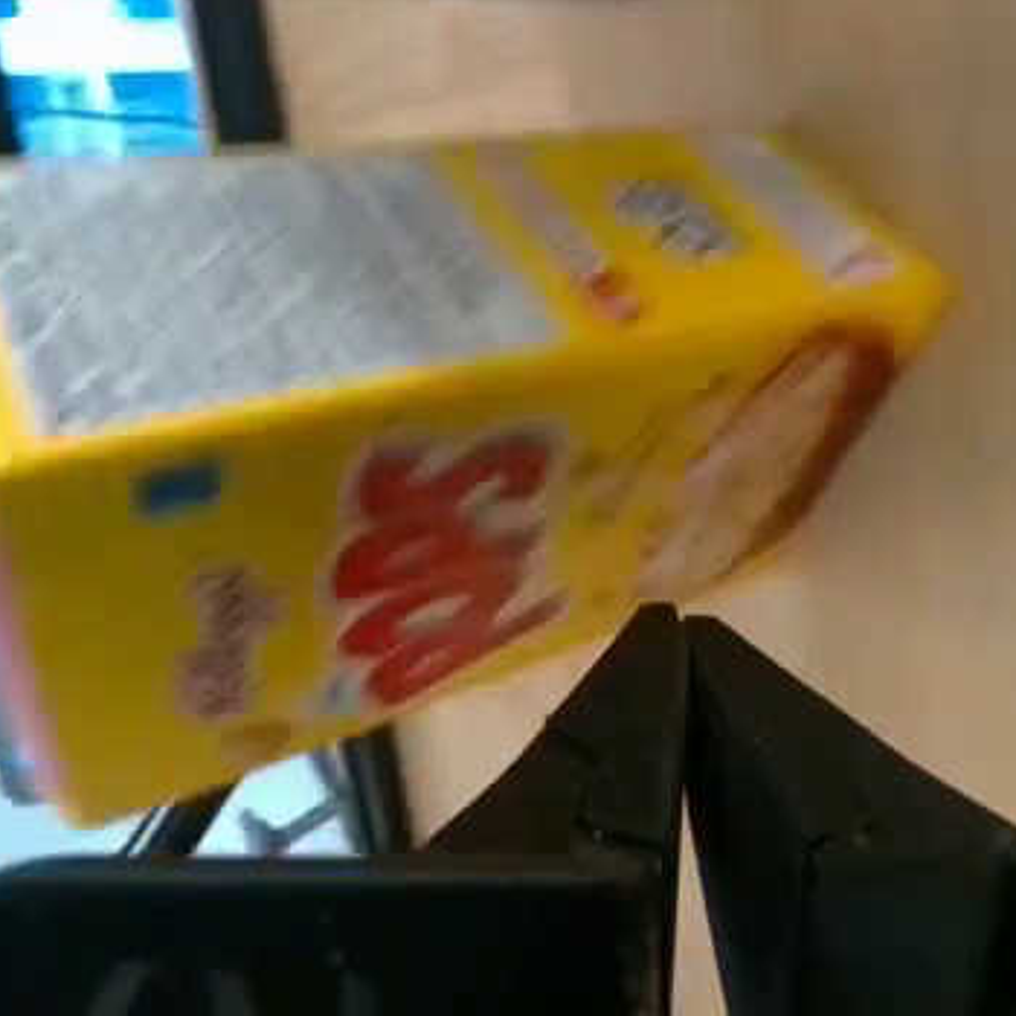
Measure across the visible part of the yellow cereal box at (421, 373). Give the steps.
True size ≈ 7.7 cm
Endpoints: (412, 151), (435, 694)
Size in pixels = √((435 − 412)² + (694 − 151)²) = 543 px
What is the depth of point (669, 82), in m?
0.177
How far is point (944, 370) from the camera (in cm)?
14.2
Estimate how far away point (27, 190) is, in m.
0.102
